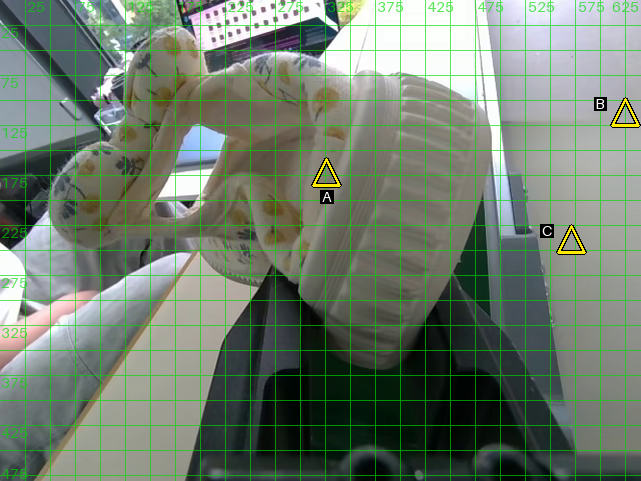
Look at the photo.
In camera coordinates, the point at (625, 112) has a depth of 24.7 cm.
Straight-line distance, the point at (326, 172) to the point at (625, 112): 27.4 cm.
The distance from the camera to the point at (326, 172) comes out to 6.5 cm.
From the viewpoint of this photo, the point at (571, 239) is 20.3 cm away.
